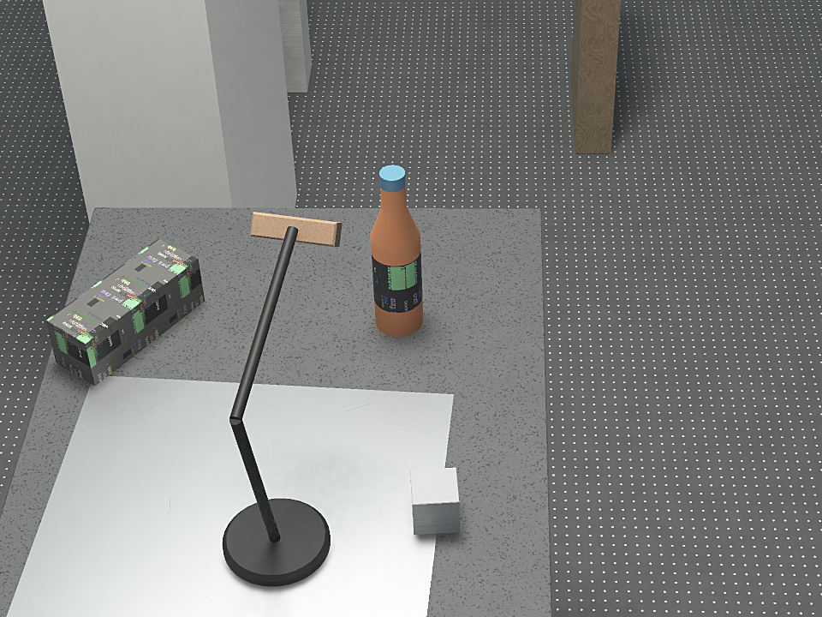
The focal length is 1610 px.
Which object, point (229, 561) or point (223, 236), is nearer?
point (229, 561)

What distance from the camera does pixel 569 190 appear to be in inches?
143.23

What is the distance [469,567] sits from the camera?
172.0 cm

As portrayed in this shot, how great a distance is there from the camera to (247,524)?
175.0cm

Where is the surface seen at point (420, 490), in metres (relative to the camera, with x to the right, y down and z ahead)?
(0.011, 0.196, 1.735)

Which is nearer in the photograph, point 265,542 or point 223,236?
point 265,542

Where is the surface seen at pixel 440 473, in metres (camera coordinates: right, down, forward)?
(0.032, 0.180, 1.752)

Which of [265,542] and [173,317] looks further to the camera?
[173,317]

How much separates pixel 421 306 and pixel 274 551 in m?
0.408

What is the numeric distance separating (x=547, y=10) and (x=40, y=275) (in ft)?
5.070

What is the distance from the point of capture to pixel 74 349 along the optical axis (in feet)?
6.309

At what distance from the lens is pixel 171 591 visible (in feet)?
5.599

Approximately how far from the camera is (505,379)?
1932 millimetres

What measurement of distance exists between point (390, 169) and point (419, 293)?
177 mm

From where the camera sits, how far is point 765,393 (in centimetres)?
313.8

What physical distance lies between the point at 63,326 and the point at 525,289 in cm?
57.8

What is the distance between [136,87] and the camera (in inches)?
102.59

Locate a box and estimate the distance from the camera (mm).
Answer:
[126, 311], 1935 mm
